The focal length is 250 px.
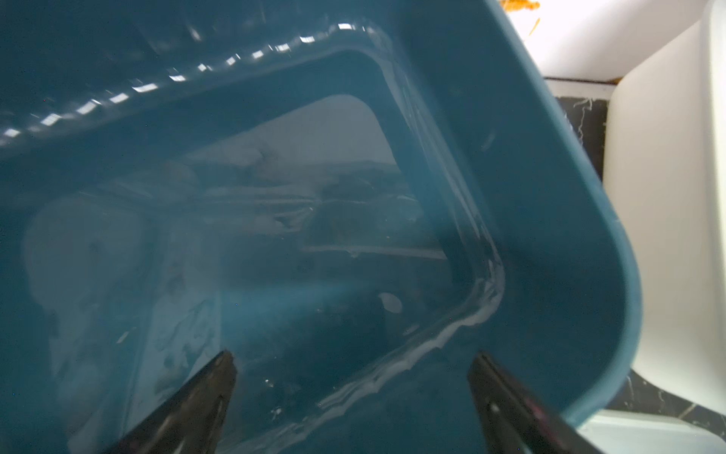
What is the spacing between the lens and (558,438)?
61mm

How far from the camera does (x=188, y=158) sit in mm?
157

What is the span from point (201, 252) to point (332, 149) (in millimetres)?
100

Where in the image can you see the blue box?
(510, 157)

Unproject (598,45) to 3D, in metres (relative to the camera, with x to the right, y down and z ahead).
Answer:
(0.195, -0.131, 0.203)

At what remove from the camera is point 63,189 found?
0.474ft

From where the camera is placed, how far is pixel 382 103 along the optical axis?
0.178m

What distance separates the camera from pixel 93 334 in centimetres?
13.6

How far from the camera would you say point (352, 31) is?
177 mm

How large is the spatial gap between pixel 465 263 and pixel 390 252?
5.1 cm

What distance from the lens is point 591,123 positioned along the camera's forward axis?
212 mm

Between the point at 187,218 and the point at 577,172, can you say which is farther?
the point at 187,218

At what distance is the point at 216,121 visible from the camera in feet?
0.534

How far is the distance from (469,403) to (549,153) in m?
0.116

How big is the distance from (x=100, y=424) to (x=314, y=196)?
6.14 inches

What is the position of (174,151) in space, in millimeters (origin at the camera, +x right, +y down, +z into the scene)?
(-111, -40, 156)

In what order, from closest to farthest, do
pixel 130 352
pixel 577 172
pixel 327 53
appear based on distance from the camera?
pixel 577 172 → pixel 130 352 → pixel 327 53

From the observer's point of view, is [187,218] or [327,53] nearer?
[187,218]
